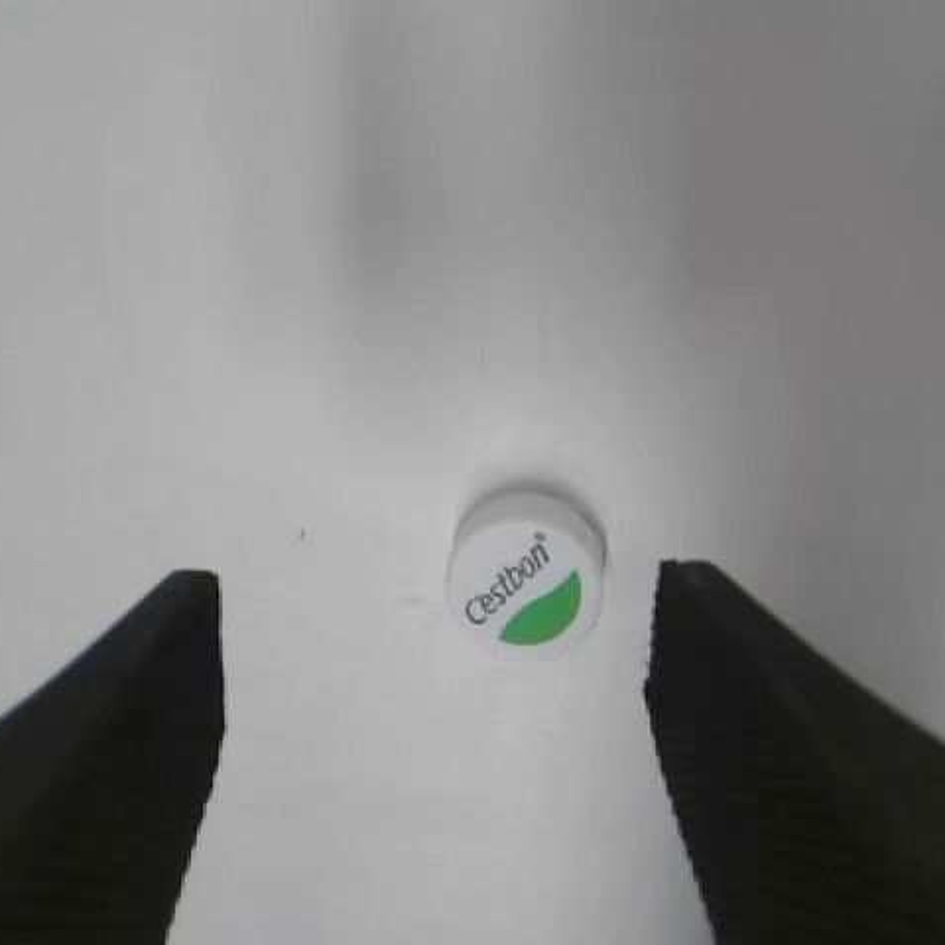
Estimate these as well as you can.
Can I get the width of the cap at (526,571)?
Around 3.0 cm across.

